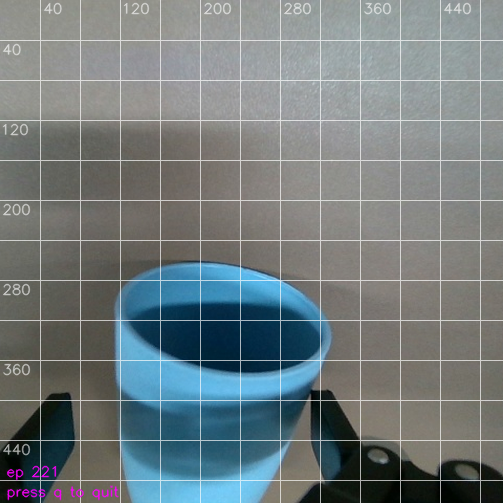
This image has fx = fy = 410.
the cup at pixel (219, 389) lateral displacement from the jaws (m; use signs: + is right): +0.010
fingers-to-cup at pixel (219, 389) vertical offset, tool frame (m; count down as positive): -0.022
